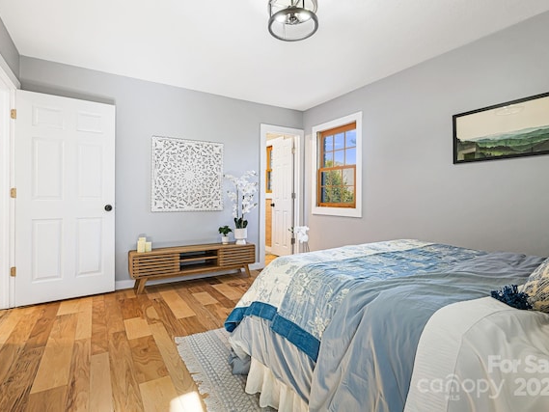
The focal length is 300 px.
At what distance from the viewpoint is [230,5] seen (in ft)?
7.14

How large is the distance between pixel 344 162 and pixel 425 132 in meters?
1.23

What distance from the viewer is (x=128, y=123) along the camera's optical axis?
351 centimetres

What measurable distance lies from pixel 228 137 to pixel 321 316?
3.34 m

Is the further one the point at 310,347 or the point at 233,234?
the point at 233,234

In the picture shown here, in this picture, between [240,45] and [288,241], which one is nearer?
[240,45]

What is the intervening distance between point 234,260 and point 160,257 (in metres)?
0.91

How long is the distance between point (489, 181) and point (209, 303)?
2819 mm

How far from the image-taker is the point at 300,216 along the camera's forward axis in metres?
4.77

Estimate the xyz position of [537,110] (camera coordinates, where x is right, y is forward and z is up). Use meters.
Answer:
(2.02, 2.25, 0.73)

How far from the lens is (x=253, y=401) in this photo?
1527mm

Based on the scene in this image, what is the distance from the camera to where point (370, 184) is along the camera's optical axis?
3.62 meters

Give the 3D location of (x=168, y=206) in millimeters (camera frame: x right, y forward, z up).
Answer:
(-1323, 3728, -12)

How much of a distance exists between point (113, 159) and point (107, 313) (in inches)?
63.7

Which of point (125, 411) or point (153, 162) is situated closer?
point (125, 411)

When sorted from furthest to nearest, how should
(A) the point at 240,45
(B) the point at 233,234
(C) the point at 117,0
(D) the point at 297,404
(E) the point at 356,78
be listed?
(B) the point at 233,234
(E) the point at 356,78
(A) the point at 240,45
(C) the point at 117,0
(D) the point at 297,404

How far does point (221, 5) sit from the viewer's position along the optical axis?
2180mm

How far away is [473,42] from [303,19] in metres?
1.68

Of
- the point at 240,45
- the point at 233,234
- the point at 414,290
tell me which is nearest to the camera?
the point at 414,290

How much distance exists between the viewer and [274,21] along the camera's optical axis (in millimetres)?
2137

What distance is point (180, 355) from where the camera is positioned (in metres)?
1.98

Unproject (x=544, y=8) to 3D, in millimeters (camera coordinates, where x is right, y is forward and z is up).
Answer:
(2004, 2169, 1466)

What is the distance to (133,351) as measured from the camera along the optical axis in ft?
6.70
